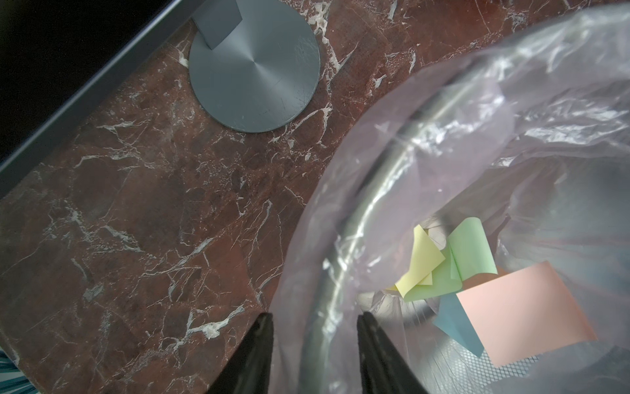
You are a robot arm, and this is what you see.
true distance the pink sticky note seen at (528, 319) to the green note seen at (467, 240): 2.7 inches
farther from camera (the pink sticky note seen at (528, 319) vs the green note seen at (467, 240)): the green note
the green note seen at (467, 240) width, estimated: 1.4 inches
